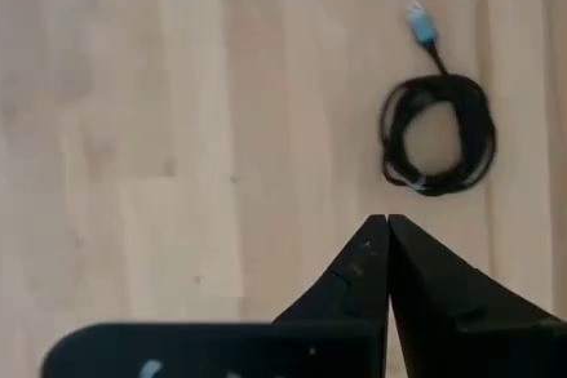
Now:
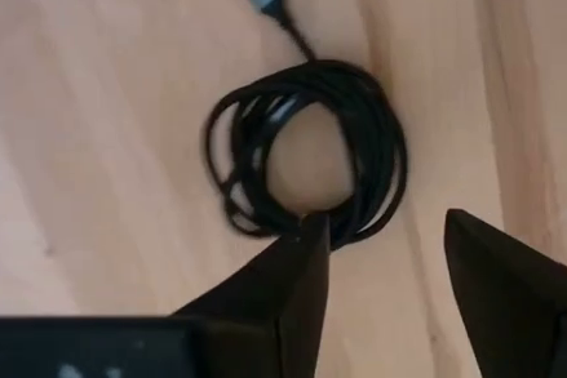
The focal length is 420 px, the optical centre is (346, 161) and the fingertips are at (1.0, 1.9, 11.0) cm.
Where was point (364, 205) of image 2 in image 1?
[467, 167]
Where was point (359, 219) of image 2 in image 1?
[463, 175]
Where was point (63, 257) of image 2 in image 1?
[244, 184]
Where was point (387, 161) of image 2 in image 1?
[482, 142]
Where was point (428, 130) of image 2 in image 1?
[509, 128]
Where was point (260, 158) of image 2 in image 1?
[405, 132]
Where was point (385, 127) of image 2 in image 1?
[483, 119]
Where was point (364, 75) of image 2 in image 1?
[476, 85]
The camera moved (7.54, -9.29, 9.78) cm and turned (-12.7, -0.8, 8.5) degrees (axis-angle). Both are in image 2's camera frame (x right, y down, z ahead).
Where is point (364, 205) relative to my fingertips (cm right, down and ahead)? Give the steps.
Same point in image 1: (467, 167)
Lens distortion: small
With the camera's turn undone = (467, 167) rotated by (12.7, 0.8, -8.5) degrees = (469, 54)
Disparity in y = 54 - 205 = -151 px
Pixels from centre = 54 - 161 = -107 px
Depth = (focal length * move down - pixels from centre * move ahead) / disparity = (420 * (-9.29) - (-107) * 9.78) / (-151) = (-3901.8 - (-1046.46)) / (-151) = -2855.34 / (-151) = 18.9 cm
Right of the camera = (x - centre x) * depth / focal length = (364 - 346) * 18.9 / 420 = 0.8 cm
Down from the camera = (y - centre y) * depth / focal length = (205 - 161) * 18.9 / 420 = 2.0 cm
Offset = (right, down, depth) - fingertips = (0.8, 2.0, 18.9) - (1.0, 1.9, 11.0) = (-0.2, 0.1, 7.9) cm
If I closed now, would that point be between the fingertips? no
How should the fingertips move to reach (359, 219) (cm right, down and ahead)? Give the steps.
Same point in image 1: (463, 175)
Lens distortion: small
With the camera's turn undone = (463, 175) rotated by (12.7, 0.8, -8.5) degrees = (466, 63)
Disparity in y = 63 - 219 = -156 px
Pixels from centre = 63 - 161 = -98 px
Depth = (focal length * move down - pixels from centre * move ahead) / disparity = (420 * (-9.29) - (-98) * 9.78) / (-156) = (-3901.8 - (-958.44)) / (-156) = -2943.36 / (-156) = 18.9 cm
Right of the camera = (x - centre x) * depth / focal length = (359 - 346) * 18.9 / 420 = 0.6 cm
Down from the camera = (y - centre y) * depth / focal length = (219 - 161) * 18.9 / 420 = 2.6 cm
Offset = (right, down, depth) - fingertips = (0.6, 2.6, 18.9) - (1.0, 1.9, 11.0) = (-0.4, 0.7, 7.9) cm
If I closed now, would that point be between the fingertips? no
